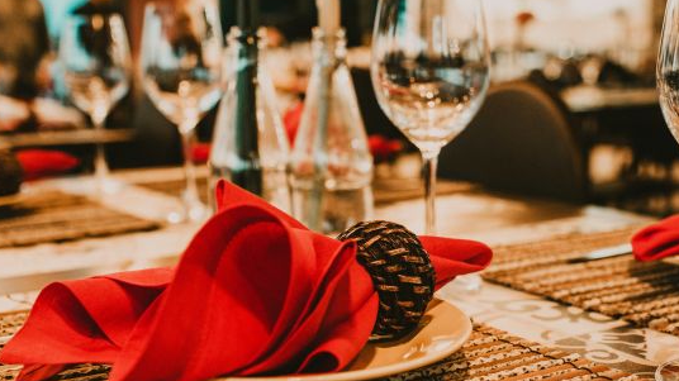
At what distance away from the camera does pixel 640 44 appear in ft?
31.3

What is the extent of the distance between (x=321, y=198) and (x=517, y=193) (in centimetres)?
68

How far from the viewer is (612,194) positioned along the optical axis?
4.12m

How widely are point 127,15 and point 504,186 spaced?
23.5ft

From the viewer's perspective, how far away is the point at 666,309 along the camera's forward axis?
2.33ft

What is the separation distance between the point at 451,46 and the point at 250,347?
14.7 inches

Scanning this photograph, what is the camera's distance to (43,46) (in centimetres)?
655

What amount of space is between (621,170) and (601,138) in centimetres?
69

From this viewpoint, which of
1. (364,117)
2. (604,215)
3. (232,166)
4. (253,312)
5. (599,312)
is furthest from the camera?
(364,117)

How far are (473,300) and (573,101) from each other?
11.6 ft

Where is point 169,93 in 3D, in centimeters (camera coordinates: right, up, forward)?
(-21, 12, 120)

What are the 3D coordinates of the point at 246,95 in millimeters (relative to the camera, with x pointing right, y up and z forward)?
(-92, 94, 970)

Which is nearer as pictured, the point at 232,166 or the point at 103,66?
the point at 232,166

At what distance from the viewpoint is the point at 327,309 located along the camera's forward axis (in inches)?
20.7

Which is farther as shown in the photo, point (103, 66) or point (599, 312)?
point (103, 66)

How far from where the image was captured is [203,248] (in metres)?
0.52

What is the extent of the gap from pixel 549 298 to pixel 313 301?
30cm

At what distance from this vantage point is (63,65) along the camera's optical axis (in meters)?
1.36

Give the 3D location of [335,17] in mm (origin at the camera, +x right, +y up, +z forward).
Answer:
(-4, 173, 971)

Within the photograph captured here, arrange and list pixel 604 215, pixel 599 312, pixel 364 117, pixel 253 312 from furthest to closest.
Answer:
1. pixel 364 117
2. pixel 604 215
3. pixel 599 312
4. pixel 253 312

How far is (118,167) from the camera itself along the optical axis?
2223 mm

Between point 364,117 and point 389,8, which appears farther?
point 364,117

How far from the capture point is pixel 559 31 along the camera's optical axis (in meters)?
9.85
